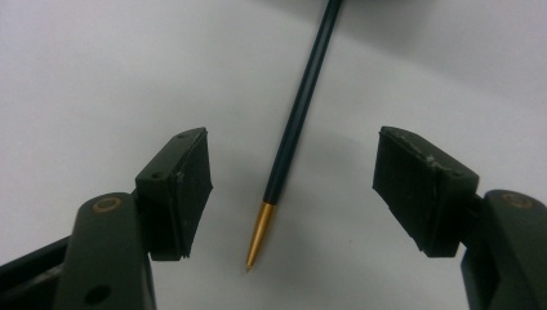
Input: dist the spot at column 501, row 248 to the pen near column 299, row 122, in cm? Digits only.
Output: 8.9
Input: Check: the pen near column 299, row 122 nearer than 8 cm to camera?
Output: no
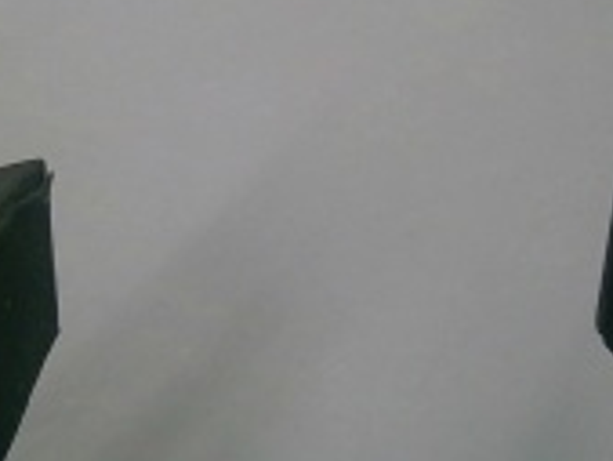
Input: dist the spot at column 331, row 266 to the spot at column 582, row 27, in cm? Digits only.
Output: 11.9
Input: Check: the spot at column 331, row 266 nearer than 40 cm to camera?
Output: yes
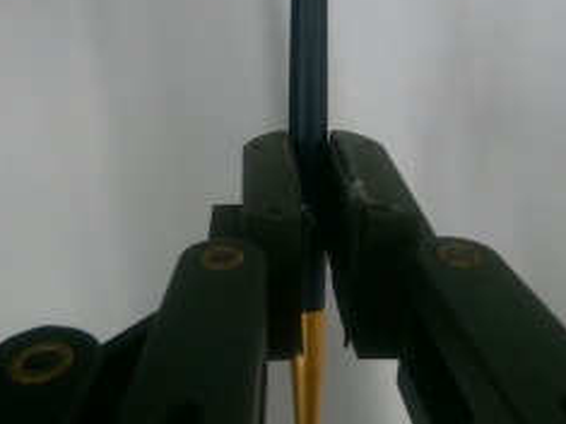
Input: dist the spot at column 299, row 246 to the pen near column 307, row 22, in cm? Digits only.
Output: 4.4
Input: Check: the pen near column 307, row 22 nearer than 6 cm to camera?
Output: no
